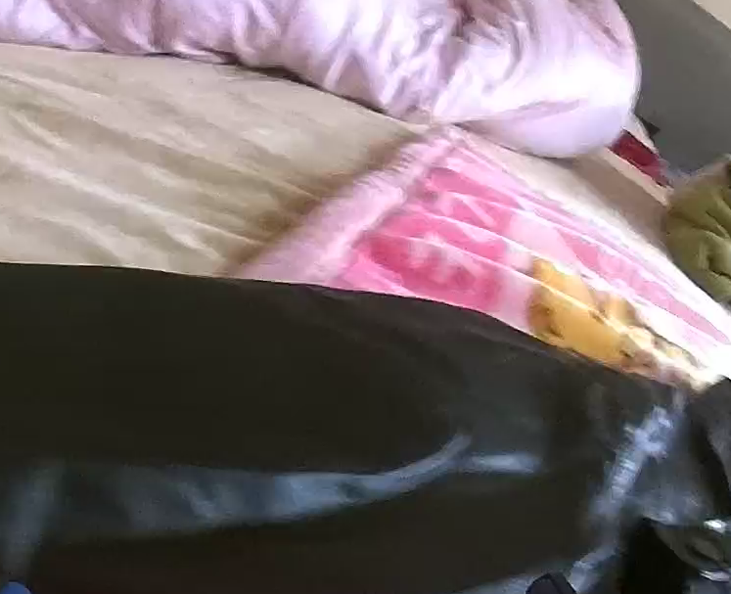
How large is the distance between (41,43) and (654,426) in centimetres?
63.5

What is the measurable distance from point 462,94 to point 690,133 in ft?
4.59

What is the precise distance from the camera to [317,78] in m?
0.69

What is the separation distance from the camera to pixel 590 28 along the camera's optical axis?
0.91m

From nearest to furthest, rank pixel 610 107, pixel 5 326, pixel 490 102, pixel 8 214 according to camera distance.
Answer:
pixel 5 326, pixel 8 214, pixel 490 102, pixel 610 107

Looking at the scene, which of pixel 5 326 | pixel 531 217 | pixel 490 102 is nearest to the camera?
pixel 5 326

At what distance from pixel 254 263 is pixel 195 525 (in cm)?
18.0

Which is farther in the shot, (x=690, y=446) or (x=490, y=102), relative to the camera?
(x=490, y=102)

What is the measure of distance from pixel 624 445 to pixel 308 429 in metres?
0.16

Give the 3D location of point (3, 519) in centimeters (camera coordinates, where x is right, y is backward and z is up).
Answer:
(-9.2, -12.6, -5.4)

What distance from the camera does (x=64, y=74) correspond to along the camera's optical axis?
477 mm

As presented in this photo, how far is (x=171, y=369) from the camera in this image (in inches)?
7.91

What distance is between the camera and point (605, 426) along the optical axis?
26.8 centimetres

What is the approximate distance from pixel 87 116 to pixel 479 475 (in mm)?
379

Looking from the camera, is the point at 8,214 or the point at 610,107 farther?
the point at 610,107

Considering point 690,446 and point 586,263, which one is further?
point 586,263

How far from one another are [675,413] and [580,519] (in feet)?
0.56

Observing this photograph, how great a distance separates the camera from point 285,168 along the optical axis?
0.47 metres

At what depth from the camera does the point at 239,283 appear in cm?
26.0

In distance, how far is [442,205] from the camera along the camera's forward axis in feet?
1.55

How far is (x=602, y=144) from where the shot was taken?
41.33 inches

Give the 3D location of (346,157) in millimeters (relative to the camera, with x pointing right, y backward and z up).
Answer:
(-15, -554, 131)

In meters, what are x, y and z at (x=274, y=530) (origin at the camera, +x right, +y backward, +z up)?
(-0.026, -0.163, -0.067)
